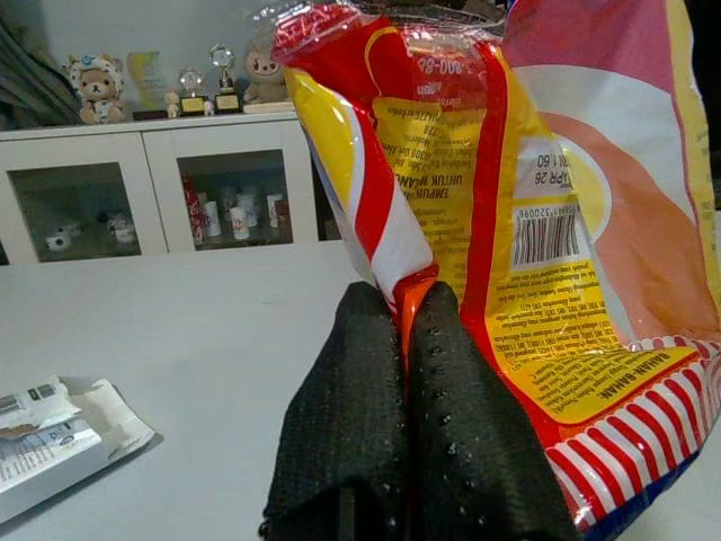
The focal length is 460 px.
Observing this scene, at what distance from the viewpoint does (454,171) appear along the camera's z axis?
12.7 cm

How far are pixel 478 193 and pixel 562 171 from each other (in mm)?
29

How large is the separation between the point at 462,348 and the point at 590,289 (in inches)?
3.75

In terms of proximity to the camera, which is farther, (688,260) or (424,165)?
(688,260)

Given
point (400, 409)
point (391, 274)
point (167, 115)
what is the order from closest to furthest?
1. point (400, 409)
2. point (391, 274)
3. point (167, 115)

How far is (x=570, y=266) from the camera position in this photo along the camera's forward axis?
14.5 centimetres

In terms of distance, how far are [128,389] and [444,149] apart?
13.38 inches

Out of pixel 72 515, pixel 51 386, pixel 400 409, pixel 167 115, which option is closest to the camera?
pixel 400 409

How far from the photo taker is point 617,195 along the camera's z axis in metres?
0.141

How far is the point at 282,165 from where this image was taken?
1013 mm

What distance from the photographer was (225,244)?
1.094 meters

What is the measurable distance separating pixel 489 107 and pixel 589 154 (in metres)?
0.038

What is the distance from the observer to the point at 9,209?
38.38 inches

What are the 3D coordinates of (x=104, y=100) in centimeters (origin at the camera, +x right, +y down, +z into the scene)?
(-64.6, -41.2, 114.6)

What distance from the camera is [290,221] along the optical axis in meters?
1.078

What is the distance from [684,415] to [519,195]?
70mm

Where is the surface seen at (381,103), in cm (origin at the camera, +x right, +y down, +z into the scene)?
(0.5, -3.7, 10.6)

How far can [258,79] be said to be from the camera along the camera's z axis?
1.182 m

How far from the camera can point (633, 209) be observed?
0.467 feet

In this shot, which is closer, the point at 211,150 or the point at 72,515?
the point at 72,515

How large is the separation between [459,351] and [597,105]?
0.339ft

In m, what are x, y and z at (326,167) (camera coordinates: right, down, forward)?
(-0.007, -0.019, 0.091)

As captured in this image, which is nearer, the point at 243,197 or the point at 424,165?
the point at 424,165
